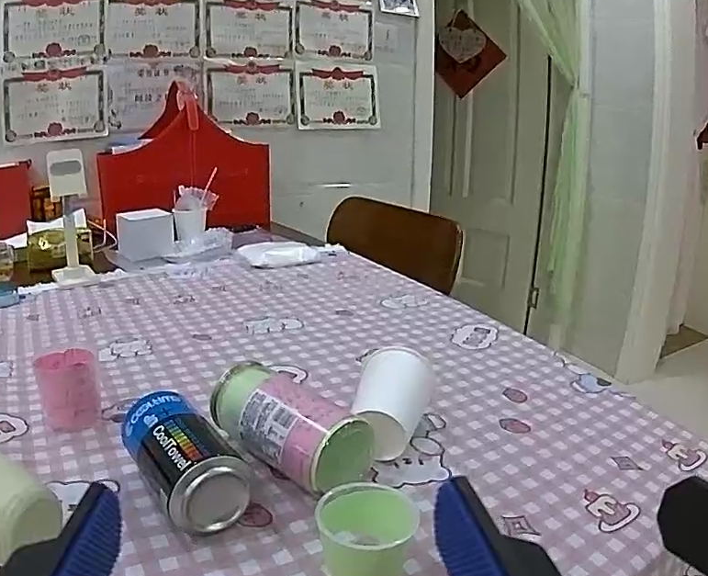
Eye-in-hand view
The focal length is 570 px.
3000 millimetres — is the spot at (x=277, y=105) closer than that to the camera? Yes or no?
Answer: Yes
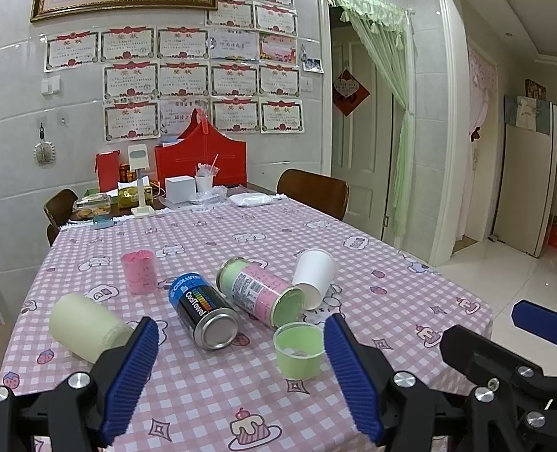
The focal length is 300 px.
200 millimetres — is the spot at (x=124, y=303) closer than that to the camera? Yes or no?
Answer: No
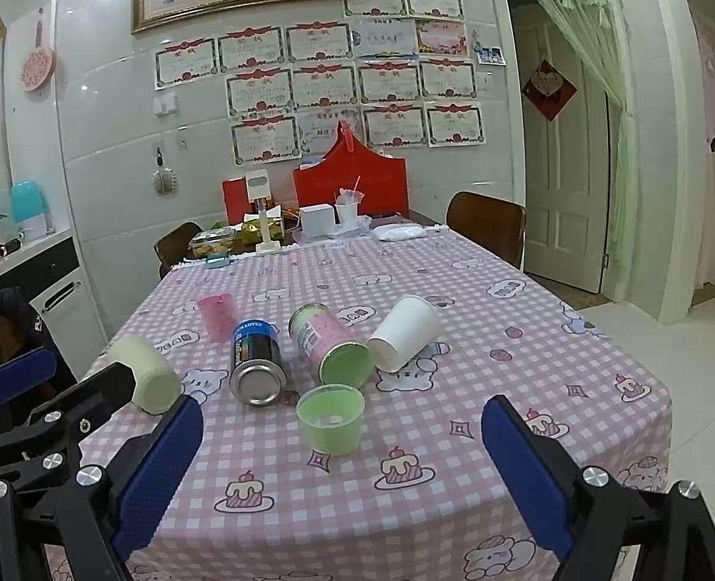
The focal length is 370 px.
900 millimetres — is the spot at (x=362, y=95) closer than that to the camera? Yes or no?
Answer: No
